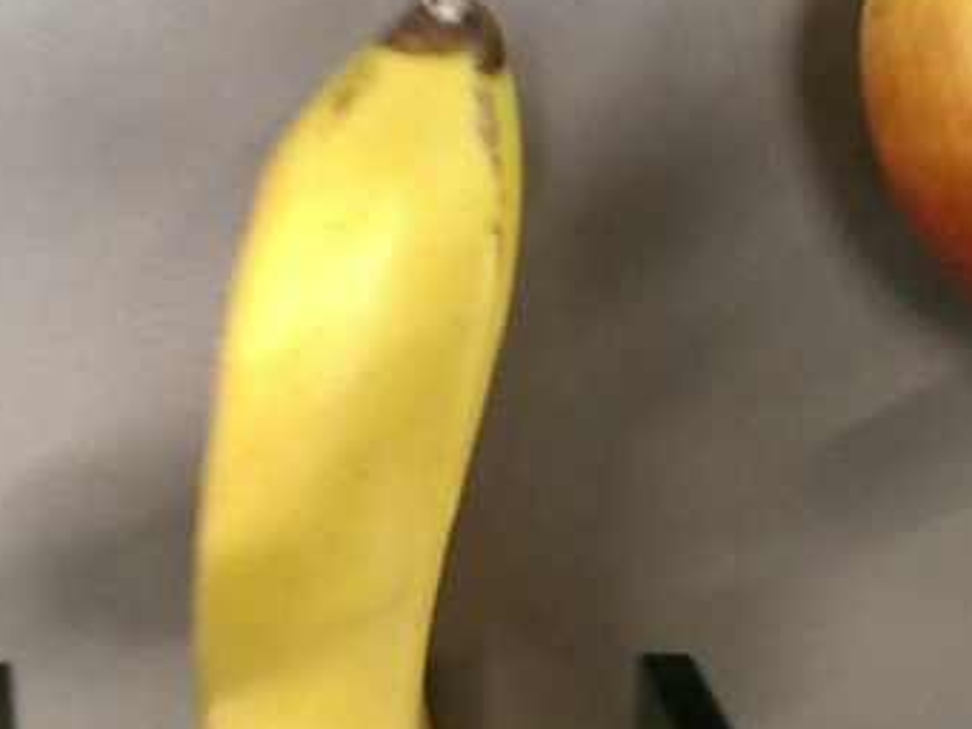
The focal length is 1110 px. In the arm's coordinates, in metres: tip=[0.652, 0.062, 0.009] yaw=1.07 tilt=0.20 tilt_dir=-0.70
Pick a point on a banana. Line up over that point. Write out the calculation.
Banana: pixel (381, 241)
Spot straight below the gripper: (331, 688)
Error right in the image ≈ 0.011 m
Error up in the image ≈ 0.072 m
Image right, in the arm's axes = (cos(yaw), sin(yaw)) = (cos(1.07), sin(1.07)) = (0.480, 0.877)
Image up, in the arm's axes = (-sin(yaw), cos(yaw)) = (-0.877, 0.480)
Move = error right · image right + error up · image up = 0.011 · (0.480, 0.877) + 0.072 · (-0.877, 0.480) = (-0.058, 0.044) m
New position = tip + move = (0.652, 0.062) + (-0.058, 0.044) = (0.594, 0.106) m
Length of the move = √((-0.058)² + 0.044²) = 0.073 m
Lined up already (within 0.02 m)? 0.073 ≥ 0.02, so no
